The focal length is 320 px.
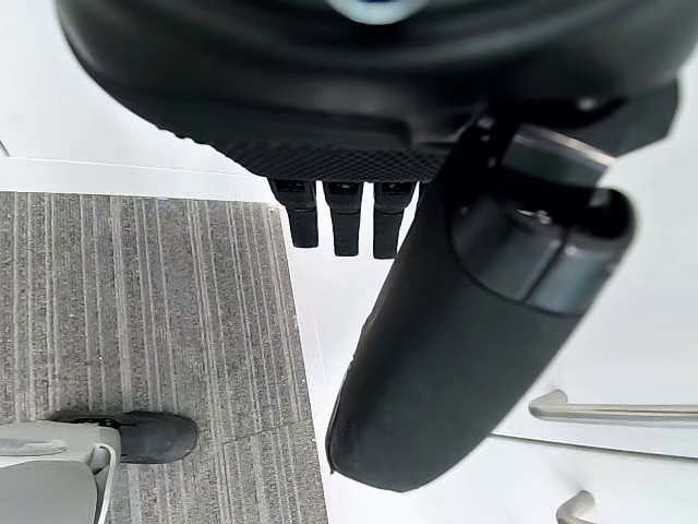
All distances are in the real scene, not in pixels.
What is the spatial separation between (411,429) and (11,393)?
644 millimetres

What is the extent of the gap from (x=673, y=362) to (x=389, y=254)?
143mm

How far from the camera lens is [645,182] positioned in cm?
15.4

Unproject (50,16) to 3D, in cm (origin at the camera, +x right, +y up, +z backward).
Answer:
(-27.7, 22.8, -26.8)

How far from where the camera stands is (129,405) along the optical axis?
0.496 meters

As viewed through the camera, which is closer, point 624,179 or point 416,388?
point 416,388

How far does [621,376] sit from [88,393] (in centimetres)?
64.1

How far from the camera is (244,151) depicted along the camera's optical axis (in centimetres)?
7.1

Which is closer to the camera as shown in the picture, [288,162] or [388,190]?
[288,162]

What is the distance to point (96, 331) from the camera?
50.2cm

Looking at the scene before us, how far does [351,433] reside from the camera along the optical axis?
72 mm

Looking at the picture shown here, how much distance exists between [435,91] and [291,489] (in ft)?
2.211

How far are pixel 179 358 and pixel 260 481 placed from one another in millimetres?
250

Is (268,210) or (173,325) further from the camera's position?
(268,210)

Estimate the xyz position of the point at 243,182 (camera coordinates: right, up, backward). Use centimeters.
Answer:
(-22.5, 17.4, -59.4)

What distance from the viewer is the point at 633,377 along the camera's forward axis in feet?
0.543

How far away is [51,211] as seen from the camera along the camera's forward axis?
51.1 centimetres

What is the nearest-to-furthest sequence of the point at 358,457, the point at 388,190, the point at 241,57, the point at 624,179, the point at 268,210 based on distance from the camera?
the point at 241,57, the point at 358,457, the point at 388,190, the point at 624,179, the point at 268,210

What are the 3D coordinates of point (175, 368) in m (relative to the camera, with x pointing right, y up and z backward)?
(-0.317, -0.151, -0.535)

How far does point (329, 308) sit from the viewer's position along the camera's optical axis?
20.13 inches

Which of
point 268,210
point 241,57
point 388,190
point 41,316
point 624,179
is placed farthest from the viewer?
point 268,210

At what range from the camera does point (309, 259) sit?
0.568 meters

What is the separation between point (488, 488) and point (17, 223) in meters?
0.723
